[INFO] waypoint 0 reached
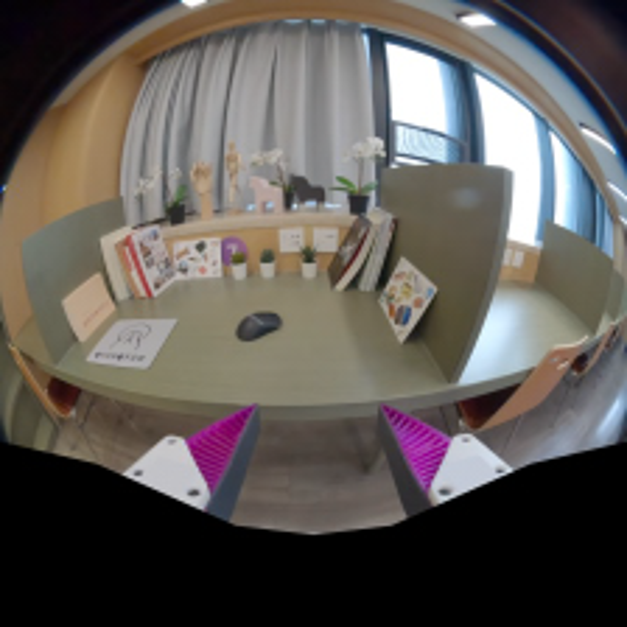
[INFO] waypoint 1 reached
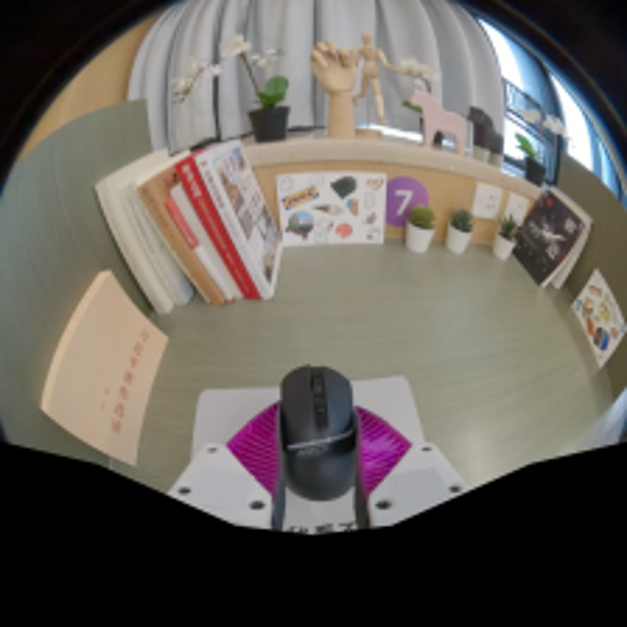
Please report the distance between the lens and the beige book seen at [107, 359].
~209 mm
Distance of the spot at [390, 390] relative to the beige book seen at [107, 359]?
~344 mm
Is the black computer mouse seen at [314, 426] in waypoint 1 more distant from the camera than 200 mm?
no
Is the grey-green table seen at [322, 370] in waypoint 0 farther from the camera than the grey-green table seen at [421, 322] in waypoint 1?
yes
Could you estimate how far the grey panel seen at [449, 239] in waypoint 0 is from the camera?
~392 mm
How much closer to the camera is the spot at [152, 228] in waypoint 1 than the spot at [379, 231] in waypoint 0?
374 mm
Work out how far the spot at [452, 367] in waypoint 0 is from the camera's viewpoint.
~395 mm
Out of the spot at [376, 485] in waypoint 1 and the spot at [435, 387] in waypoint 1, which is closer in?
the spot at [376, 485] in waypoint 1
